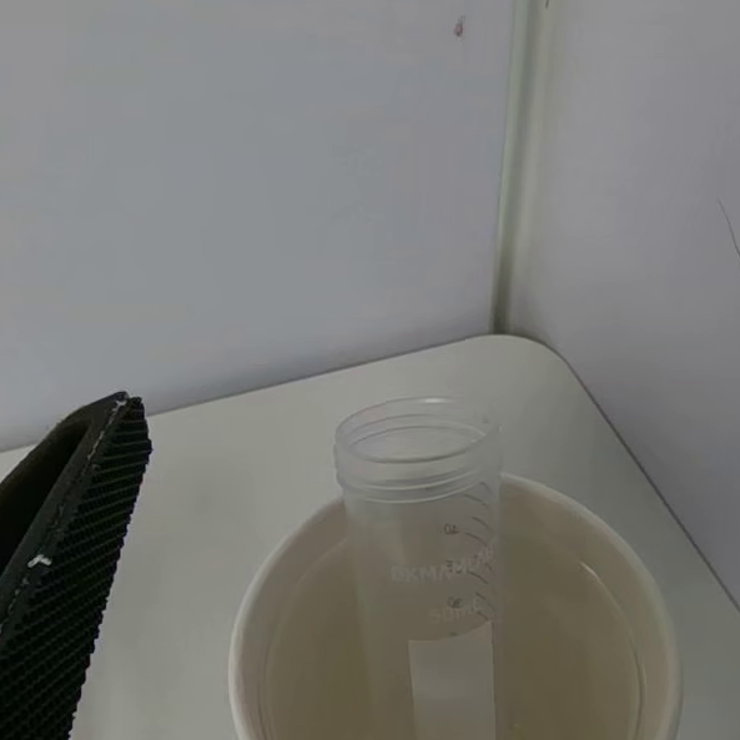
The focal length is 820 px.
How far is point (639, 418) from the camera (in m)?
0.272
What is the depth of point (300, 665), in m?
0.155
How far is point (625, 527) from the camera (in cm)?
26.8
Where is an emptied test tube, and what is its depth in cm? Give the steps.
Location: (404, 579)
Opposite edges: (363, 639), (501, 625)
Span in the image = √((501 − 363)² + (639 − 625)²) = 139 px
Actual span ≈ 2.8 cm
Distance from the camera = focal length × actual span / span in the image = 820 × 2.8 / 139 = 16.5 cm
